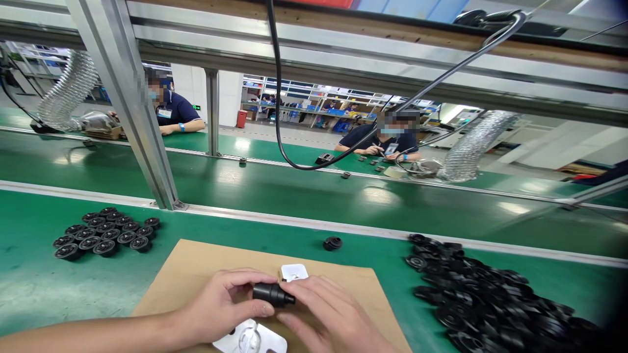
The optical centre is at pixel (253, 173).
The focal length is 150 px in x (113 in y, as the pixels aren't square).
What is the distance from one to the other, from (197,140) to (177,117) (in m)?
0.24

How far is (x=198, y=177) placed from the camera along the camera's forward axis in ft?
2.10

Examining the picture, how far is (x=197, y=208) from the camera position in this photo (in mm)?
468

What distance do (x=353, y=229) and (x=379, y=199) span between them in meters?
0.35

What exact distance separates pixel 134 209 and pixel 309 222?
0.52 m

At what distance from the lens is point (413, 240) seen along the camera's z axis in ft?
1.49

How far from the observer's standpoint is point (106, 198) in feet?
1.49

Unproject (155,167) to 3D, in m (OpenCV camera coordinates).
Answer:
(-0.210, -0.017, 0.328)

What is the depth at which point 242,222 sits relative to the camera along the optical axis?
42.7cm

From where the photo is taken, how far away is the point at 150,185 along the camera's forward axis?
1.228 feet

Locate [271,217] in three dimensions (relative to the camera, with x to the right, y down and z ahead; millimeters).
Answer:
(55, 176, 462)

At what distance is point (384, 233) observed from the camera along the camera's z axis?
467 millimetres

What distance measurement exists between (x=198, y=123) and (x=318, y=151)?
878 mm

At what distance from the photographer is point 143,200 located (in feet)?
1.52

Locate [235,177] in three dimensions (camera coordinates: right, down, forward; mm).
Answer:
(-78, 23, 654)

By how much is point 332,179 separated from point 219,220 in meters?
0.60

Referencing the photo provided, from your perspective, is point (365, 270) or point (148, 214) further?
point (148, 214)

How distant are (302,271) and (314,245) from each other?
0.366ft

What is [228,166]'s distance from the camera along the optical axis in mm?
745
